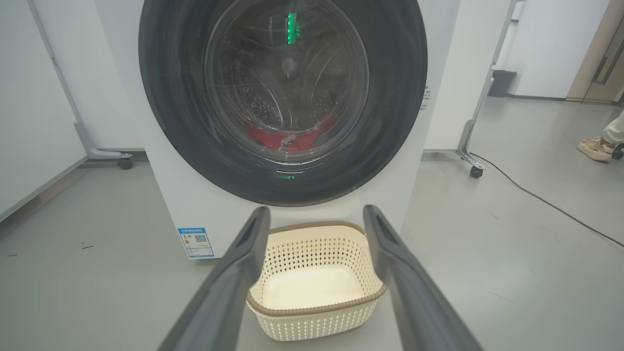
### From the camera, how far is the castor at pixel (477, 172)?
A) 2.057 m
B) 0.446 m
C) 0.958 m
C

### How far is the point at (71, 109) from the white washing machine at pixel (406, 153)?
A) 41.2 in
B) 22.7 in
A

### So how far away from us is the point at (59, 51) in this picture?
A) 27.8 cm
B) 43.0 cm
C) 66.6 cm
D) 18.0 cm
C

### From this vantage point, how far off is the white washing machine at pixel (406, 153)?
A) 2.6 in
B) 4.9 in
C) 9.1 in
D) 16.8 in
D

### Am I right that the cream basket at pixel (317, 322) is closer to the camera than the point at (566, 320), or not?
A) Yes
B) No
A

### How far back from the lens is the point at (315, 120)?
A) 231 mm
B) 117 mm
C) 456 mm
C

